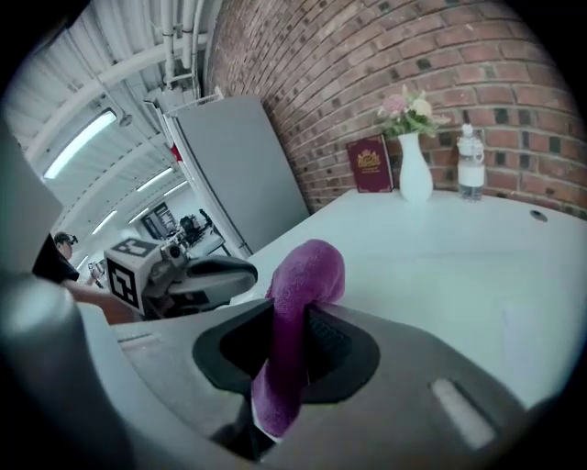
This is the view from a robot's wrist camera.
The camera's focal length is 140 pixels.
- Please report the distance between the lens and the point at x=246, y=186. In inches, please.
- That's 29.0 inches.
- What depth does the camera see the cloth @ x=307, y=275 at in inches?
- It's roughly 3.9 inches from the lens.
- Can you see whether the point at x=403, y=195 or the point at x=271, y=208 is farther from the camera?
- The farther one is the point at x=271, y=208.
